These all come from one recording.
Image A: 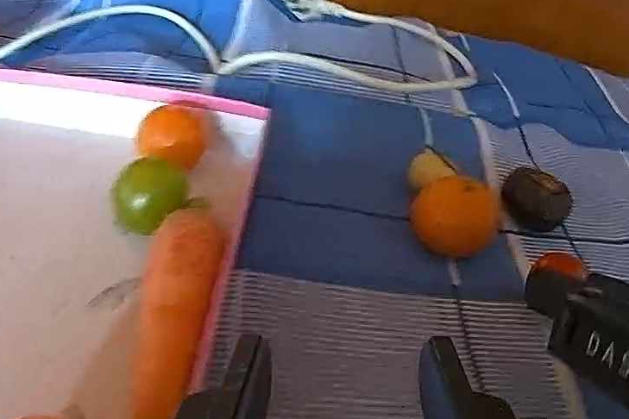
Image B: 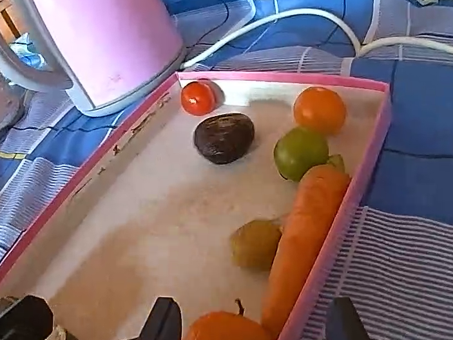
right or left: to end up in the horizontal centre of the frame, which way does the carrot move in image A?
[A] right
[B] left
[A]
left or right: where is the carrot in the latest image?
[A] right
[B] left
[A]
